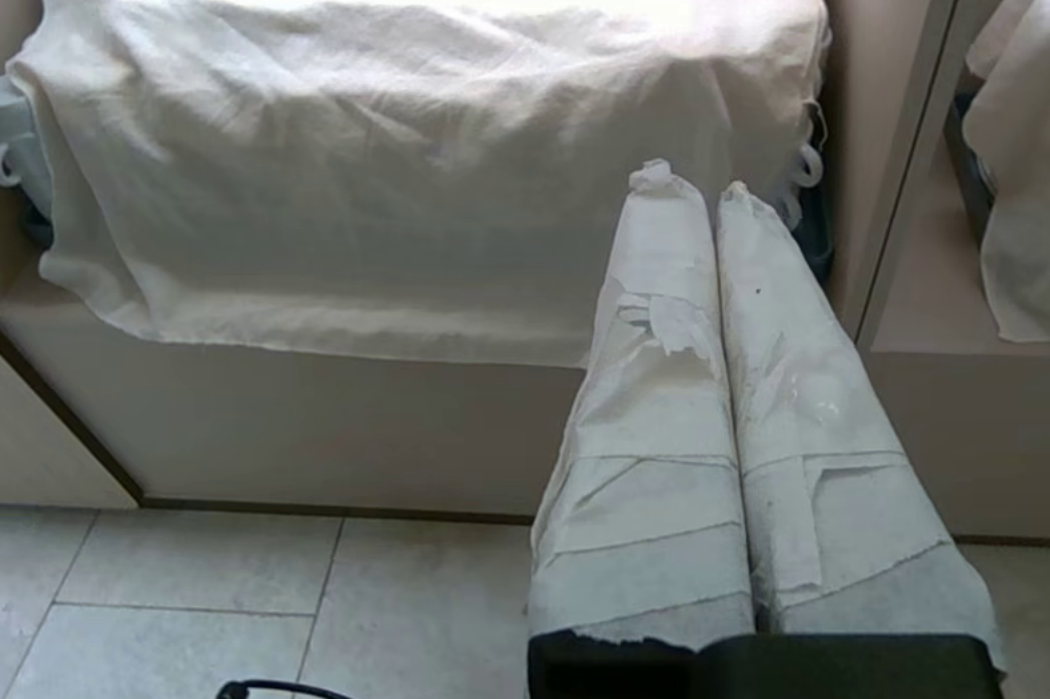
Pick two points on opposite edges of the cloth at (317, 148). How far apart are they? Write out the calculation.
True size: about 67.3 cm
Opposite edges: (43, 144), (793, 157)
Size in the image = sqrt((793 - 43)^2 + (157 - 144)^2) = 750 px
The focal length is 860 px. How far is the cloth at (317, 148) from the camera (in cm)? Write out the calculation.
Depth = focal length * true size / size in the image = 860 * 67.3 / 750 = 77.2 cm
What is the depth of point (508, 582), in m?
1.06
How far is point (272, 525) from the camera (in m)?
1.10
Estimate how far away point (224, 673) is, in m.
0.99
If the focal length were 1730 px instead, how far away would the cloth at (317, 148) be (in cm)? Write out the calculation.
Depth = focal length * true size / size in the image = 1730 * 67.3 / 750 = 155.2 cm
